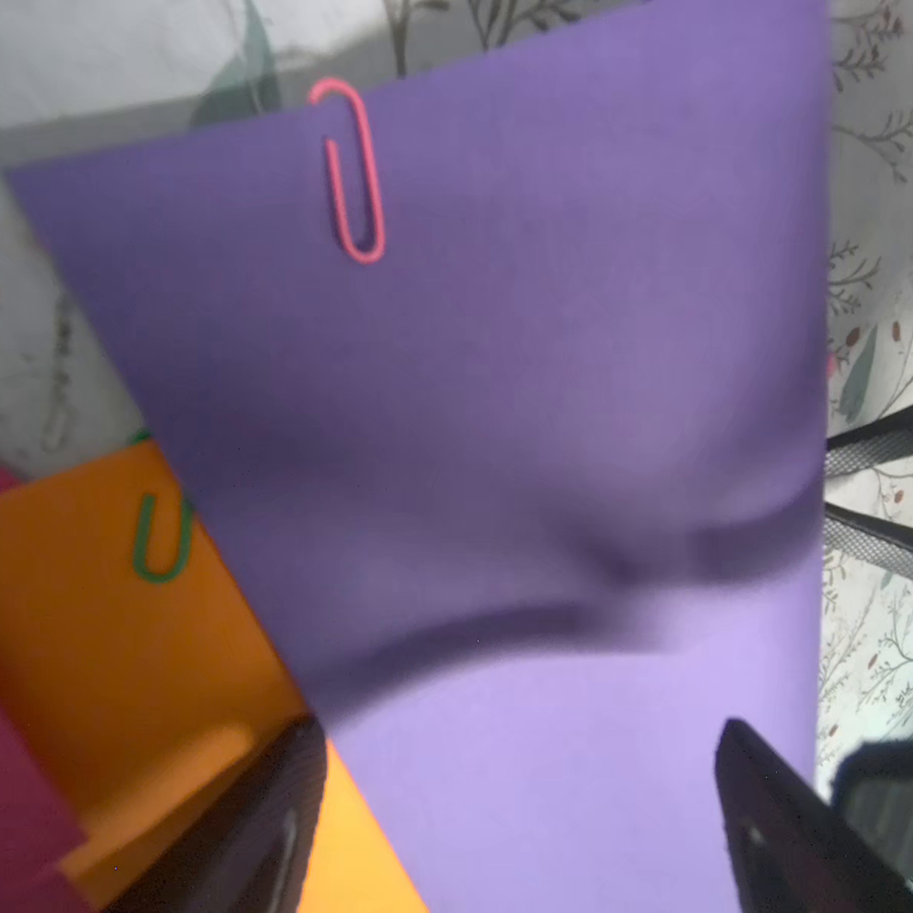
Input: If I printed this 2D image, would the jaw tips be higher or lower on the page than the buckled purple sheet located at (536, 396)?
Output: lower
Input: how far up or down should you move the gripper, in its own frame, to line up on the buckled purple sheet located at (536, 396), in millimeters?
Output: up by 53 mm
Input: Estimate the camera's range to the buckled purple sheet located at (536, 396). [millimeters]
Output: 98 mm
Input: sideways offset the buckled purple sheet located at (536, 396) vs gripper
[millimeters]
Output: right by 4 mm
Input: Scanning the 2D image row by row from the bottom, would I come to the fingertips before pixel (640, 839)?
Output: no
